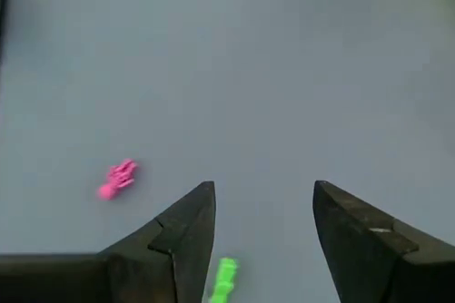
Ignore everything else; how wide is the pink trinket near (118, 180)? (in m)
0.018 m
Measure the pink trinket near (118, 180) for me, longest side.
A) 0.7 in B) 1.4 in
B) 1.4 in
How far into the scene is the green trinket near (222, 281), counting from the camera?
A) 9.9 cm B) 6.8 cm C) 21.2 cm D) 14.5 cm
C) 21.2 cm
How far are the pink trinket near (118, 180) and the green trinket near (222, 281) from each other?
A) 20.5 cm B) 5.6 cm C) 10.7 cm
C) 10.7 cm
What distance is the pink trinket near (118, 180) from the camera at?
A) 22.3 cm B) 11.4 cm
A) 22.3 cm
